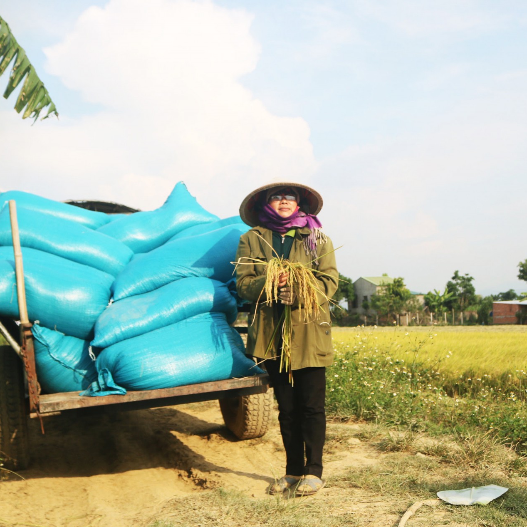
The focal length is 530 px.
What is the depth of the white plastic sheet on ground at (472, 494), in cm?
267.0
